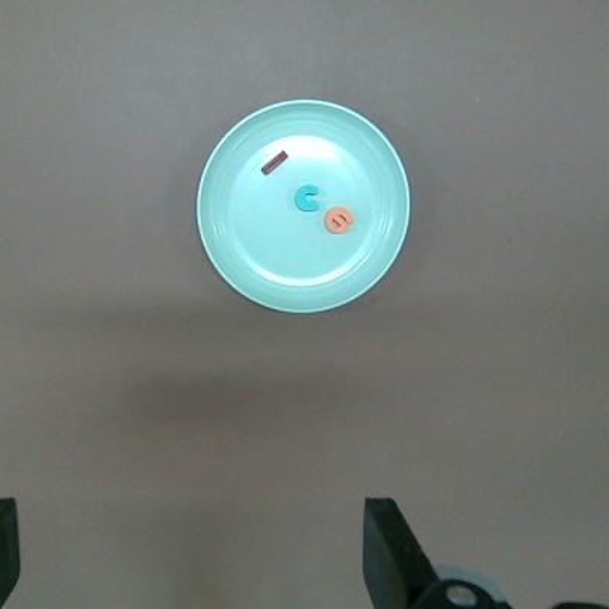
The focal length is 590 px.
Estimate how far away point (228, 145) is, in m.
0.542
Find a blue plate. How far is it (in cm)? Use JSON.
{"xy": [296, 162], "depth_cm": 55.3}
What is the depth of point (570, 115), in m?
0.546
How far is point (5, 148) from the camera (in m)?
0.562
